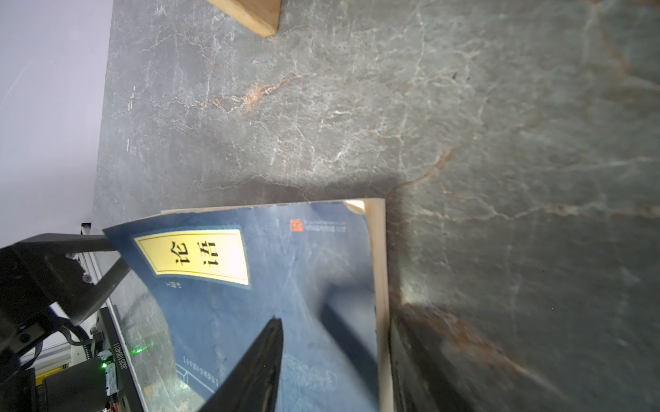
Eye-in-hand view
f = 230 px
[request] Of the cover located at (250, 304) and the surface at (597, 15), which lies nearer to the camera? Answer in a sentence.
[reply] Between the cover located at (250, 304) and the surface at (597, 15), the one that comes first in depth is the surface at (597, 15).
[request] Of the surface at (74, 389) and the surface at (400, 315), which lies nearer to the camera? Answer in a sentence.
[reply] Between the surface at (74, 389) and the surface at (400, 315), the one that comes first in depth is the surface at (400, 315).
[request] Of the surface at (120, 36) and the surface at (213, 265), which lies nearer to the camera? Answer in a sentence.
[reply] Between the surface at (120, 36) and the surface at (213, 265), the one that comes first in depth is the surface at (213, 265).
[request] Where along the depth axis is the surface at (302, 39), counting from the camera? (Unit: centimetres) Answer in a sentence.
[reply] The surface at (302, 39) is at a depth of 12.7 centimetres.
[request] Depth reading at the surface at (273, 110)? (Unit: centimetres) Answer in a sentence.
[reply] The surface at (273, 110) appears at a camera distance of 14.2 centimetres.
